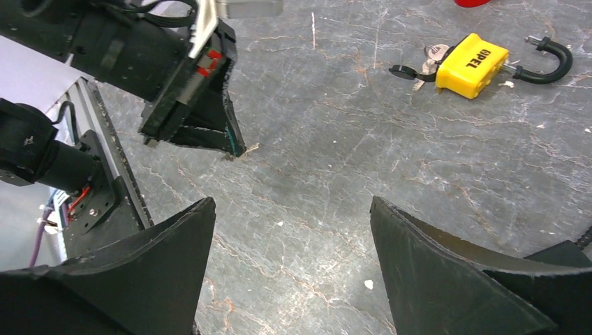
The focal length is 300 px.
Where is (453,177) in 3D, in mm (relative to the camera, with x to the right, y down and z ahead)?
(127, 7, 240)

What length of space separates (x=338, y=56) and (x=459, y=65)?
0.139 m

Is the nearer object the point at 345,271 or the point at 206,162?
the point at 345,271

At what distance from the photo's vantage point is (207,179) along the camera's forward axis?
1.170 feet

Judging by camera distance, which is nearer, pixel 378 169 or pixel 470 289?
pixel 470 289

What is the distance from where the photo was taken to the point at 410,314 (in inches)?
3.89

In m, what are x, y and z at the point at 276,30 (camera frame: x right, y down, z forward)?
(-0.026, -0.192, 0.417)

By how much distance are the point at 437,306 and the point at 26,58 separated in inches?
30.85

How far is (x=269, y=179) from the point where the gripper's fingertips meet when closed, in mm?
170

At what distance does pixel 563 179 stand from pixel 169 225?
0.254m

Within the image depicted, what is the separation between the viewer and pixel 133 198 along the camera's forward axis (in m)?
0.402

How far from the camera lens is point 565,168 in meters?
0.211

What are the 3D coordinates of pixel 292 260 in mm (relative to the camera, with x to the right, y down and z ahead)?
(-2, 82, 270)

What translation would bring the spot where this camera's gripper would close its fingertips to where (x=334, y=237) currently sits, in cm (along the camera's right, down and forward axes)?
(3.6, 4.3, 11.3)

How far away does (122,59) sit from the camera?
196mm

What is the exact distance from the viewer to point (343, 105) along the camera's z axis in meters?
0.316

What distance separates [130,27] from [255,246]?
20.5 cm

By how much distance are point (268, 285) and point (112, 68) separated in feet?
0.687

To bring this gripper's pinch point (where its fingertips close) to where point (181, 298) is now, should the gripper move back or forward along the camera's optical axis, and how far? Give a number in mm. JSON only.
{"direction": "back", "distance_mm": 44}

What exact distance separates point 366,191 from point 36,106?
72.6 cm

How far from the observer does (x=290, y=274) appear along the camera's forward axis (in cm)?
26.6

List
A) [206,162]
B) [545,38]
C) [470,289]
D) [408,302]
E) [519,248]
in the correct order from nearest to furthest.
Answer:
[470,289] → [408,302] → [519,248] → [545,38] → [206,162]

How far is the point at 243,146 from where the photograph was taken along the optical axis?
304 millimetres

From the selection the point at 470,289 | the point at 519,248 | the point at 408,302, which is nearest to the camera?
the point at 470,289

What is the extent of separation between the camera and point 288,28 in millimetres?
407

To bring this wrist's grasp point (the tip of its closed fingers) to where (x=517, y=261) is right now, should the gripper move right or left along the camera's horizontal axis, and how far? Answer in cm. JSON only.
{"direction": "right", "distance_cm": 5.6}
